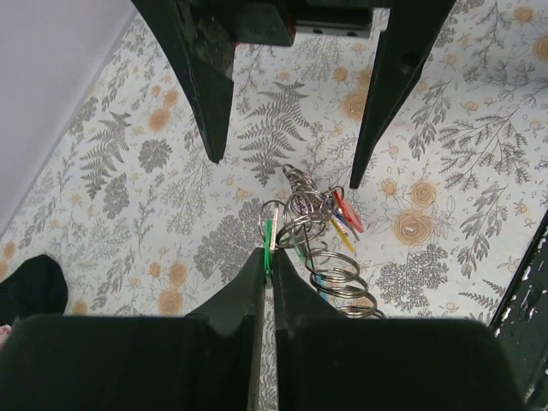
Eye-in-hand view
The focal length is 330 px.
Operator: Check which of point 316,294 and point 122,153 is farther from the camera.
Robot: point 122,153
Operator: Check which of point 451,307 and point 77,240 is farther from the camera.
Robot: point 77,240
Operator: Check which of point 145,206 and point 245,30 is farther from the camera.
Robot: point 145,206
Operator: Is point 242,191 nearer than 22 centimeters to the camera or not? Yes or no?
Robot: no
Operator: Say how far point 77,240 is from point 145,206. Report lengths in cm.
Robot: 13.7 centimeters
